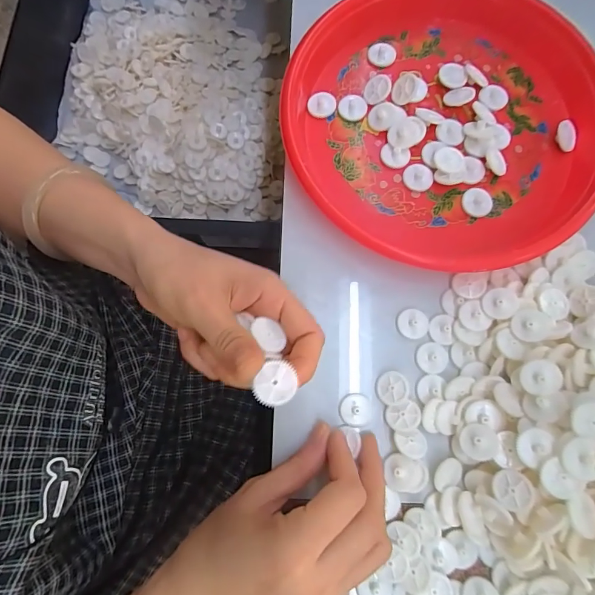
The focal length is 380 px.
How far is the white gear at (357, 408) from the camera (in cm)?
25.5
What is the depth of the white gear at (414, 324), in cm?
26.7
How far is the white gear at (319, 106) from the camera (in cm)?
30.1
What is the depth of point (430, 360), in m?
0.260
